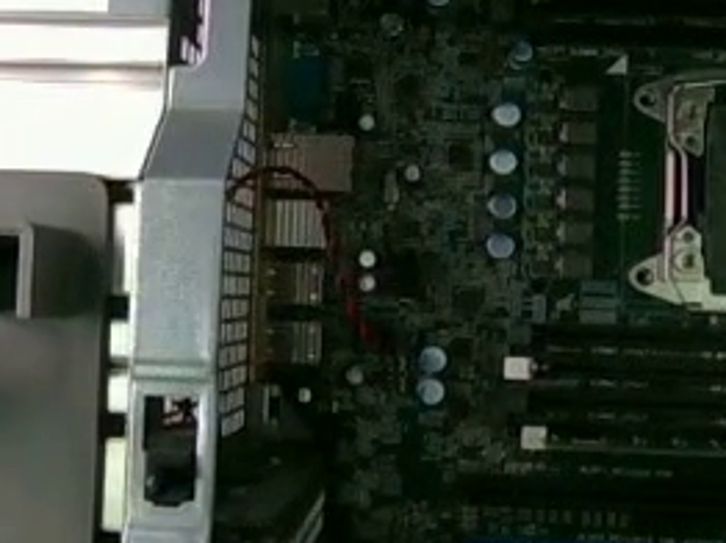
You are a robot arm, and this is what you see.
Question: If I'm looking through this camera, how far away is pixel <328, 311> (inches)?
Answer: 13.3

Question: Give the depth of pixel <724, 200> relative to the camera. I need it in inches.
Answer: 13.2

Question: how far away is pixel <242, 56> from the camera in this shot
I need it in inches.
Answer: 8.5

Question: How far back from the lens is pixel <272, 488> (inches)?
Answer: 11.0

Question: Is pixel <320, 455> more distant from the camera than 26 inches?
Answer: no

